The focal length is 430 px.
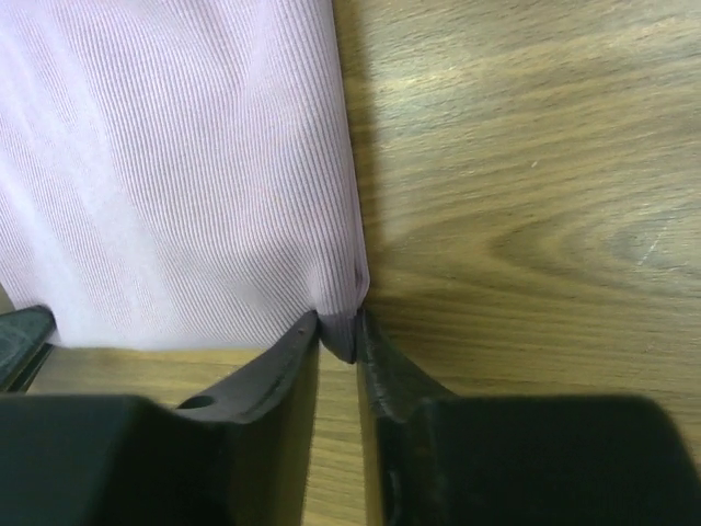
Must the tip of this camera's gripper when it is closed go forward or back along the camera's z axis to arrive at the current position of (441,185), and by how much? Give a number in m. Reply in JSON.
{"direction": "back", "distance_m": 0.025}

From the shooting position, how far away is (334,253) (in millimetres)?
131

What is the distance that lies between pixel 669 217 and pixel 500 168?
0.04 metres

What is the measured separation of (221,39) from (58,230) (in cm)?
11.7

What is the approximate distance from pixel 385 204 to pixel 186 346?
10.8 centimetres

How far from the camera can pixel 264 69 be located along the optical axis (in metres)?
0.12

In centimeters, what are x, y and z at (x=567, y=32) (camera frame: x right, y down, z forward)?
(5.0, -5.5, 10.0)

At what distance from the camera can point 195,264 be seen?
15.7cm

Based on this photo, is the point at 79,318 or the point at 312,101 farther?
the point at 79,318

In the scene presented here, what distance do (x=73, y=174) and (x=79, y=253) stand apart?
0.115ft

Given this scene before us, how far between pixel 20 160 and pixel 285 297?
134mm

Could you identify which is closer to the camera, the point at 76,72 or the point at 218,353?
the point at 76,72

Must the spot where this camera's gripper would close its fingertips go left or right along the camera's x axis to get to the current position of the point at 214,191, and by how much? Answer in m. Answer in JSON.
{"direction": "left", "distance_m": 0.042}

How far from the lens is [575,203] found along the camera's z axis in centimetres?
11.1

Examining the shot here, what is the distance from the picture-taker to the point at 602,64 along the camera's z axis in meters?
0.10

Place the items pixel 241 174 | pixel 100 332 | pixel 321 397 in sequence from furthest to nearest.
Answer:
pixel 100 332
pixel 321 397
pixel 241 174

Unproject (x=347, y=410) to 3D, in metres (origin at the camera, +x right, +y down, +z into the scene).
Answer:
(-0.002, 0.056, 0.167)

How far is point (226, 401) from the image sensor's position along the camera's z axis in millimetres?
74

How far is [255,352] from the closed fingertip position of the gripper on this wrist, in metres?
0.04

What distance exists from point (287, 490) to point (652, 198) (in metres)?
0.10

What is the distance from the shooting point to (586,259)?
4.51 inches

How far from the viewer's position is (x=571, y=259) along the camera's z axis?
116 millimetres

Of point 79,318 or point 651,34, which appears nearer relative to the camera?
point 651,34

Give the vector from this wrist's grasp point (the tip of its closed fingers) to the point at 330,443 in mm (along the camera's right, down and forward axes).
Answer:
(-4, 54, 28)

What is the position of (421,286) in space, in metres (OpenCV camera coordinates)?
(0.022, 0.006, 0.137)

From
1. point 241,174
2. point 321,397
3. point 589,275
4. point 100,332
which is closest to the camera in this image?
point 589,275

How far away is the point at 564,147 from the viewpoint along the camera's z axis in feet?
0.35
